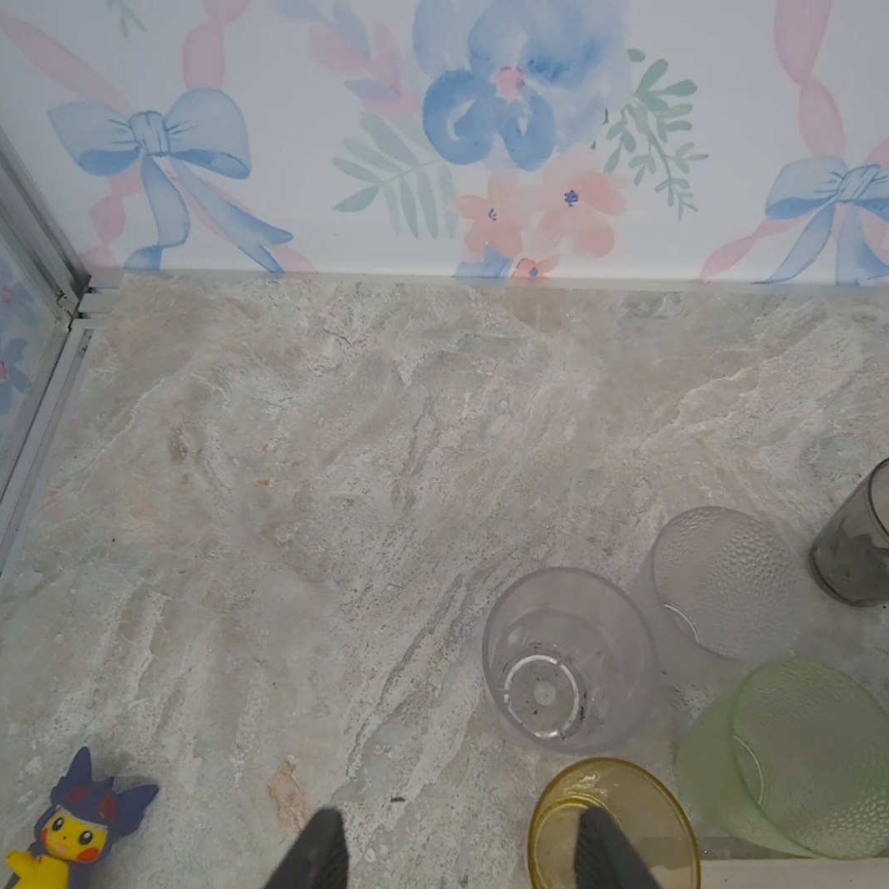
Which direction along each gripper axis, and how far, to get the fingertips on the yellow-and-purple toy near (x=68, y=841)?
Left: 19.2 cm, down: 16.9 cm, forward: 11.8 cm.
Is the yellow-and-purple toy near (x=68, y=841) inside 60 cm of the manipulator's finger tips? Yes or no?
Yes.
